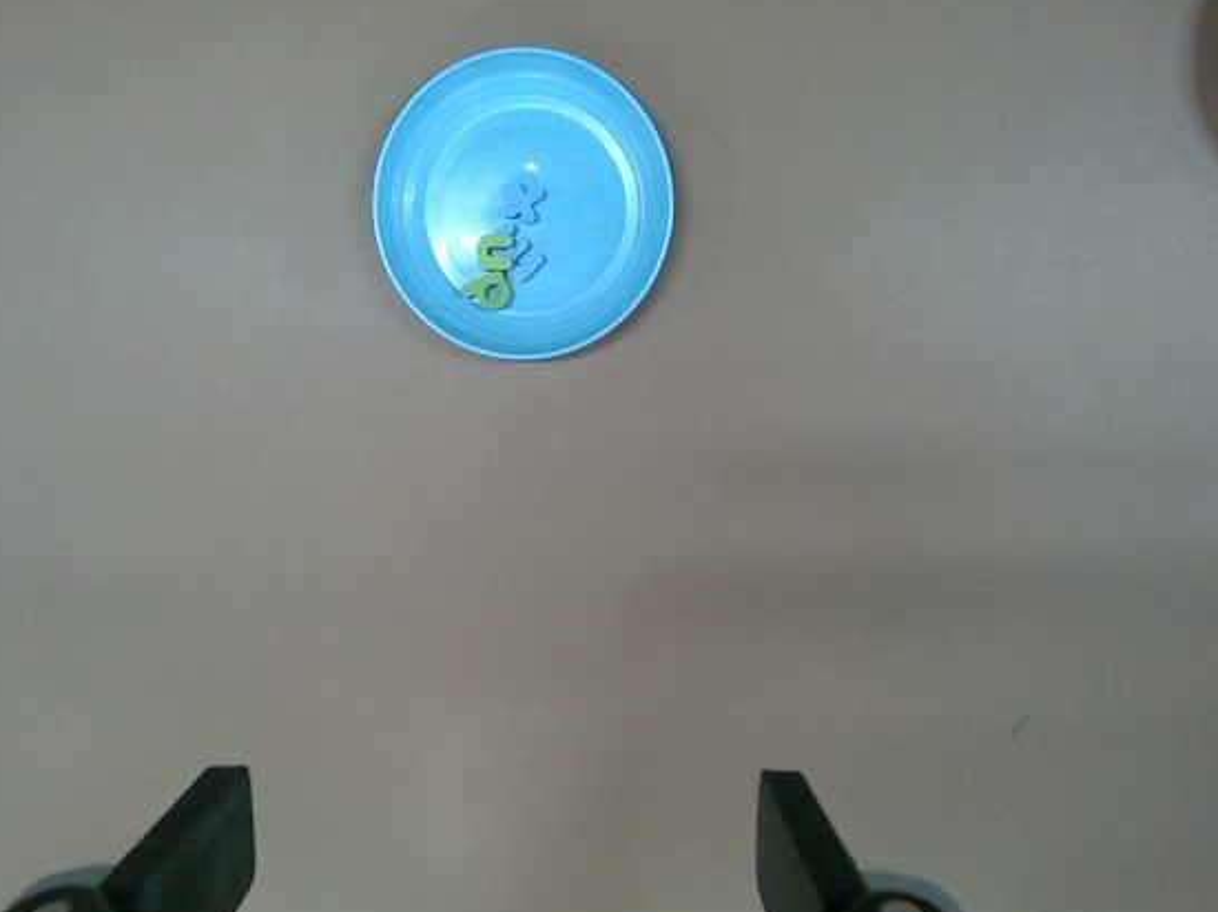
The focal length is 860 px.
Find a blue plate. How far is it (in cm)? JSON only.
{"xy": [523, 187], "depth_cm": 58.1}
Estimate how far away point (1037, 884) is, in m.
0.657
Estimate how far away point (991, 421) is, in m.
0.602
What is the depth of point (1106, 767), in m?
0.641
